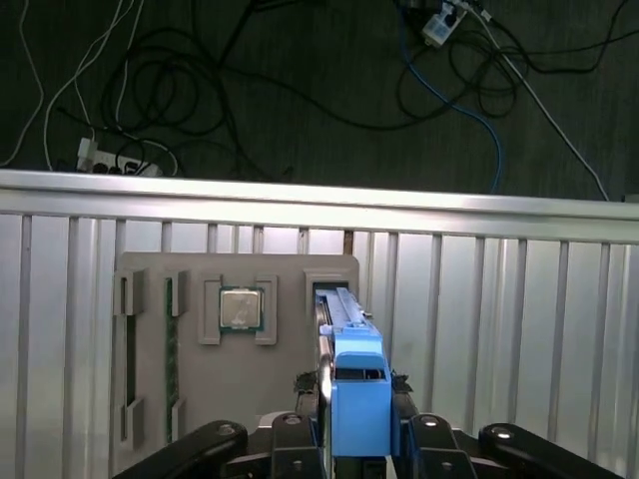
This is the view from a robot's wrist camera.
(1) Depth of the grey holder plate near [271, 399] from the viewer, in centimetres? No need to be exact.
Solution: The grey holder plate near [271, 399] sits about 34 centimetres away.
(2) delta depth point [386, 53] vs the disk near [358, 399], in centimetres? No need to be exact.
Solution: About 104 centimetres further away.
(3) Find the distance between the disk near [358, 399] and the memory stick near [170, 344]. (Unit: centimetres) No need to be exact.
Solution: About 24 centimetres.
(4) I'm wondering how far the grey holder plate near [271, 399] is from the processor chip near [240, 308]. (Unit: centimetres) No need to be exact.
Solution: Approximately 9 centimetres.
